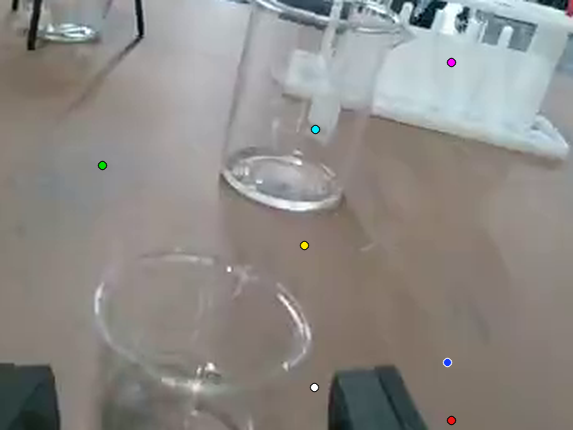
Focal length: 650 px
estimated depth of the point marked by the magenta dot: 49 centimetres
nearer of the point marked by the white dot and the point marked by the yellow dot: the point marked by the white dot
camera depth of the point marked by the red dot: 22 centimetres
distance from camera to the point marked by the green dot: 32 centimetres
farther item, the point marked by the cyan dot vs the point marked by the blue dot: the point marked by the cyan dot
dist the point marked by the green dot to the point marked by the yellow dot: 11 centimetres
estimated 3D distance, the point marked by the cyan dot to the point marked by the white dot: 13 centimetres
